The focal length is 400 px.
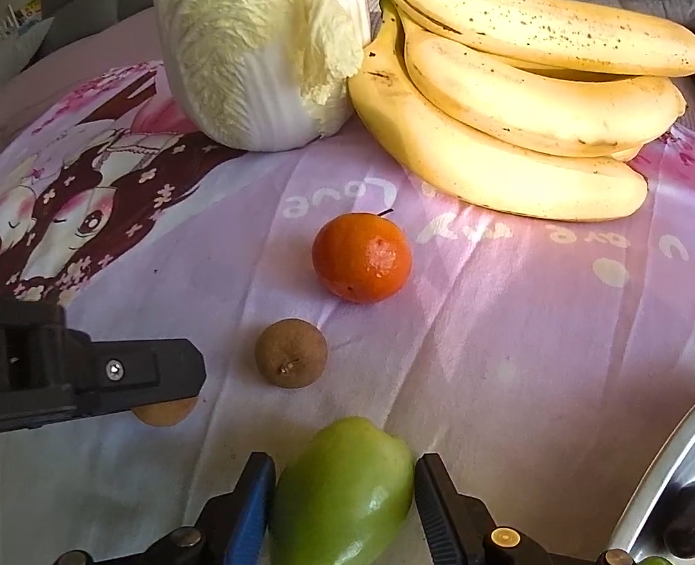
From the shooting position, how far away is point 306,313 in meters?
0.158

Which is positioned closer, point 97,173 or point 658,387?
point 658,387

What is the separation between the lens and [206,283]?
174mm

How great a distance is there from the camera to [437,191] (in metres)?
0.193

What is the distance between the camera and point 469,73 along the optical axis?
153 millimetres

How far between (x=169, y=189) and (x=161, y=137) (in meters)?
0.077

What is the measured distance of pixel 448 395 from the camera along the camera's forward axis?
132 mm

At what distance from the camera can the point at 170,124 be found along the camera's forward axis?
28.1 cm

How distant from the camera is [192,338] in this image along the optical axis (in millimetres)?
157

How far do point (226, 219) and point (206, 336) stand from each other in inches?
2.68

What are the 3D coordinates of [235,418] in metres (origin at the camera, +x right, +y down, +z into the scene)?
(-0.042, 0.050, 0.136)

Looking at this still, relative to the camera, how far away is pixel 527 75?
0.494 ft

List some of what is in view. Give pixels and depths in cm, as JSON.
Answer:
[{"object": "printed sheet", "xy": [494, 355], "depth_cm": 13.8}, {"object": "green fruit", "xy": [341, 503], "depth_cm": 8.6}, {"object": "napa cabbage", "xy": [256, 27], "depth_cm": 14.1}, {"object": "brown longan", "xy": [291, 353], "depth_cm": 13.1}, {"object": "tangerine", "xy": [362, 257], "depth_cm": 14.1}, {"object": "steel tray", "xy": [673, 457], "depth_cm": 8.0}]

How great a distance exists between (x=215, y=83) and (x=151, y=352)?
143 millimetres

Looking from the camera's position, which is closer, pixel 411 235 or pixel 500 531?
pixel 500 531

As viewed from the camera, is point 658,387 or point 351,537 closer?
point 351,537

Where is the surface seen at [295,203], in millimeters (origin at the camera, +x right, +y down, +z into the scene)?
(-26, -40, 195)

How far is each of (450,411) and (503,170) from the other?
11.5 cm
